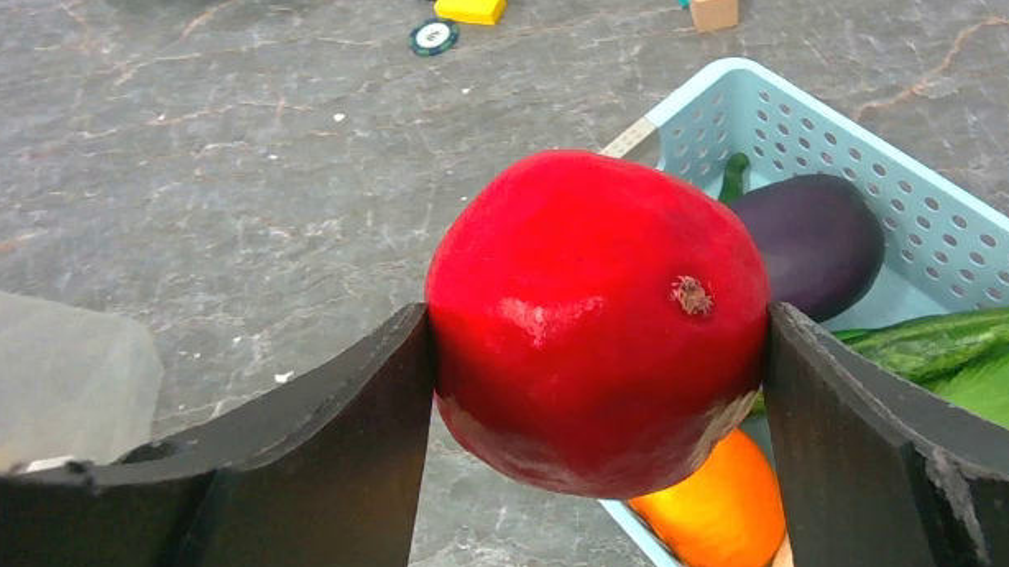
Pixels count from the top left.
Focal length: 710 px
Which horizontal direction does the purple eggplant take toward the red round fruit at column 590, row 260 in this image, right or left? Left.
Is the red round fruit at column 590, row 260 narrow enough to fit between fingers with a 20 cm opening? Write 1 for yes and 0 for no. 1
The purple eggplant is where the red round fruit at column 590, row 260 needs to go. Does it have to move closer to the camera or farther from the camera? Farther.
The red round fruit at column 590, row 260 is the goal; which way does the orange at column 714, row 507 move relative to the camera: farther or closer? Closer.
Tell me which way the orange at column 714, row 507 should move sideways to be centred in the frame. Left.
